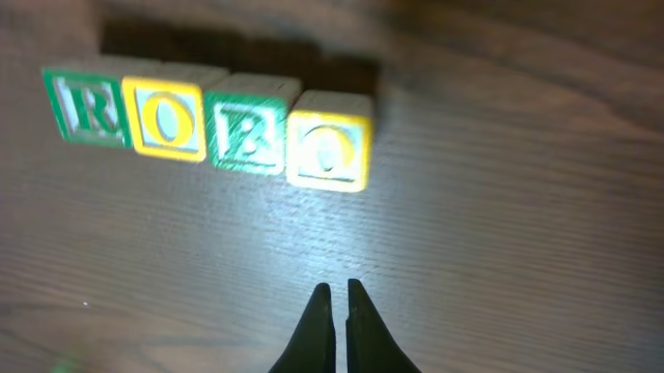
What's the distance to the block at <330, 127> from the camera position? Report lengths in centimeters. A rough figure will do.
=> 12 centimeters.
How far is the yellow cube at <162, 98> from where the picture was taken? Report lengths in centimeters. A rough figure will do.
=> 12 centimeters.
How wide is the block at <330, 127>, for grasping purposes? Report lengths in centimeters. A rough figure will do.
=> 3 centimeters.
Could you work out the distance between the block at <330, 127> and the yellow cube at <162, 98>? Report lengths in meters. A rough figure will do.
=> 0.06 meters.
